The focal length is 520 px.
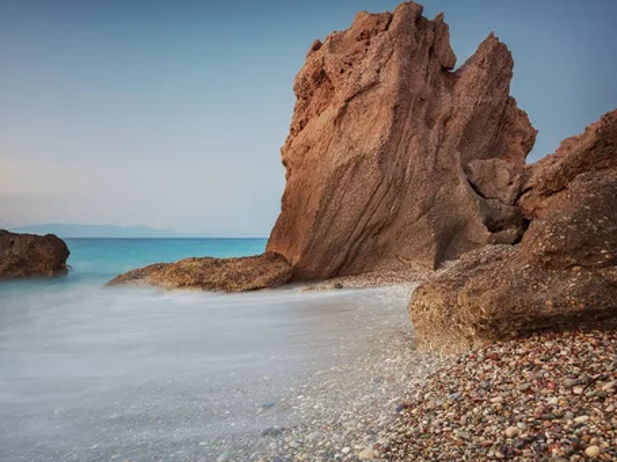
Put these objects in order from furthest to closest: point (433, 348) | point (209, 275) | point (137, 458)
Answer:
point (209, 275) > point (433, 348) > point (137, 458)

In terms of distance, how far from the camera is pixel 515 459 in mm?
3021

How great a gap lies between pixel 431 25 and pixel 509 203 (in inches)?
208

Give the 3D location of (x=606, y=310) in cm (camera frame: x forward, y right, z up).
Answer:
(439, 237, -63)

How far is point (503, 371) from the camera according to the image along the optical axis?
4151 mm

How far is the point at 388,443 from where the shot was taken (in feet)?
11.3

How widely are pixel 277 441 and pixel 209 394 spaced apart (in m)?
1.28

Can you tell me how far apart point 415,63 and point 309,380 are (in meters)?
11.0

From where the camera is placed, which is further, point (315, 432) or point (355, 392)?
point (355, 392)

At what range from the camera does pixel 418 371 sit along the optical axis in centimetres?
469

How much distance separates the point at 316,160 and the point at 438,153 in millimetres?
3276

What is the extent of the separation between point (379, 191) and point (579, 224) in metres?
8.51

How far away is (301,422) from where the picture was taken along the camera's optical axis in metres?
3.94

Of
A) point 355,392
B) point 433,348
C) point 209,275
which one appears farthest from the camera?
point 209,275

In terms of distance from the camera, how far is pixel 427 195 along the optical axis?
1348cm

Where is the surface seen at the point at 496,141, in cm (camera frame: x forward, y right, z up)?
(1687, 589, 282)

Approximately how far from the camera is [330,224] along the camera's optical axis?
1334cm

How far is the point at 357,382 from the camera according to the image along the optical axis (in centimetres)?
467

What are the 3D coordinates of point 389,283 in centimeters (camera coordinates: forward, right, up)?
(1164, 176, -115)

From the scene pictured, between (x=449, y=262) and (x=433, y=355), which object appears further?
(x=449, y=262)

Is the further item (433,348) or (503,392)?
(433,348)

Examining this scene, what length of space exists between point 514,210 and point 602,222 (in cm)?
997

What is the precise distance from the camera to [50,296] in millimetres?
14247
